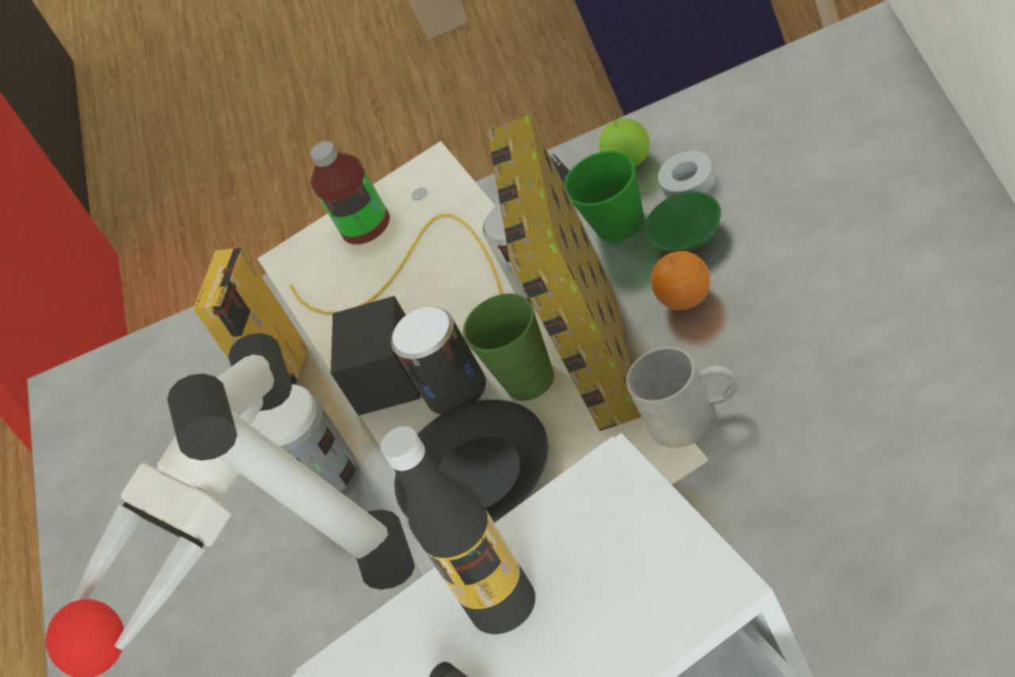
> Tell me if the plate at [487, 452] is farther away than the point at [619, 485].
yep
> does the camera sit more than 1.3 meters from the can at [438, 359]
yep
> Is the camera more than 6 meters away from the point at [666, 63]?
nope
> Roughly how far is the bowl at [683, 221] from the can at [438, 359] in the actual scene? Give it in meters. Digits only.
0.35
